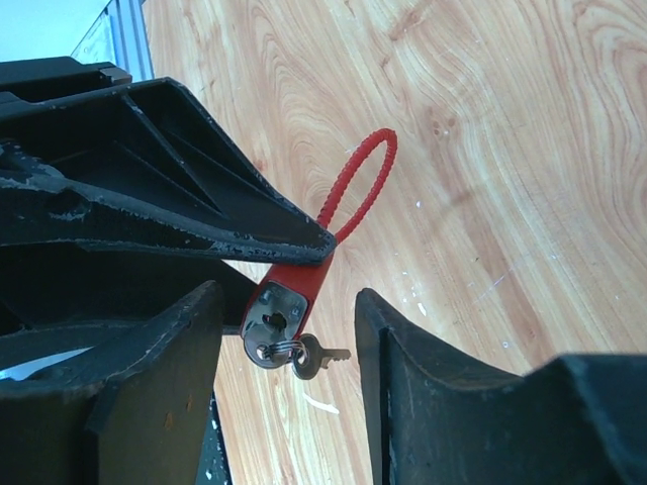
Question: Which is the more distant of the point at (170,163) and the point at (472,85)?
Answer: The point at (472,85).

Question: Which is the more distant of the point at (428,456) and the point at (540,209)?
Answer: The point at (540,209).

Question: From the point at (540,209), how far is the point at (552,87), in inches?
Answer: Approx. 2.9 in.

